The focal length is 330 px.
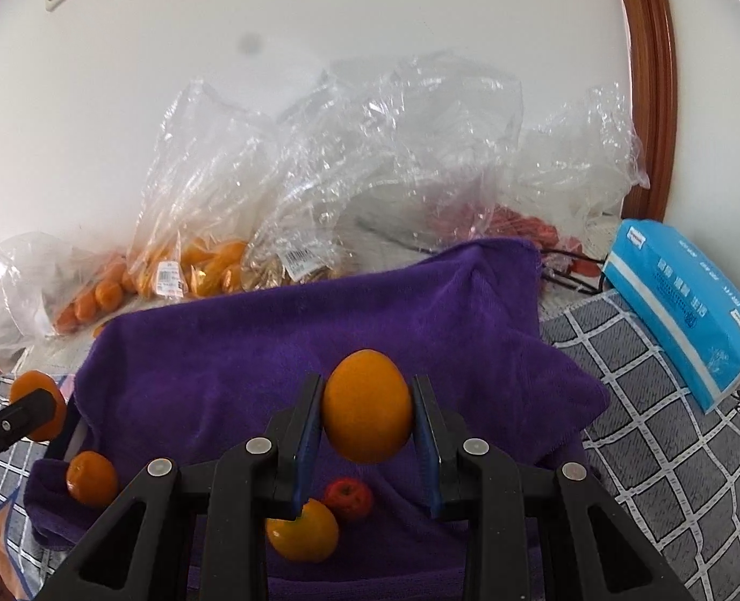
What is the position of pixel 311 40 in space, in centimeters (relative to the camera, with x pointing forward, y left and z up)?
(27.1, 6.2, 28.1)

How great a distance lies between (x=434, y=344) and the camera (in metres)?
0.219

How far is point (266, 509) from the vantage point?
0.064 m

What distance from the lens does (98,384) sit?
199 mm

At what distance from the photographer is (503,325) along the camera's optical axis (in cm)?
18.6

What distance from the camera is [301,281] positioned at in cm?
28.0

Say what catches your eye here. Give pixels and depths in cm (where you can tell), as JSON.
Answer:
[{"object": "smooth orange fruit", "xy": [366, 407], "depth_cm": 10.2}, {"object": "small red fruit", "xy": [349, 498], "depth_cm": 13.1}, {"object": "grey checked cloth", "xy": [683, 460]}, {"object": "blue tissue pack", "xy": [683, 305]}, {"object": "mandarin", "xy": [91, 477]}]

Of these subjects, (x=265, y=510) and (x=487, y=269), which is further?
(x=487, y=269)

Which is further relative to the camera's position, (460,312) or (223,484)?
(460,312)

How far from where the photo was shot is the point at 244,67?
280 mm

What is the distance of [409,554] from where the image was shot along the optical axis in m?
0.118

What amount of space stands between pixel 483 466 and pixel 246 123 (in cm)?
32.6

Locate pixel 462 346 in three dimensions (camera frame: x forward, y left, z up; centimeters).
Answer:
(21.0, -6.1, -3.0)

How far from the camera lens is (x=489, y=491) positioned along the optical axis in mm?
61

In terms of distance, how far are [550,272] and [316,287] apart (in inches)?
7.57

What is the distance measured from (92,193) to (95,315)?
0.182 metres

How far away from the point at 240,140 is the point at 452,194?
210 millimetres

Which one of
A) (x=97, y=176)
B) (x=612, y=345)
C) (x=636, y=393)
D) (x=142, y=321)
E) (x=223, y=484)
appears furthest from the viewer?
(x=97, y=176)
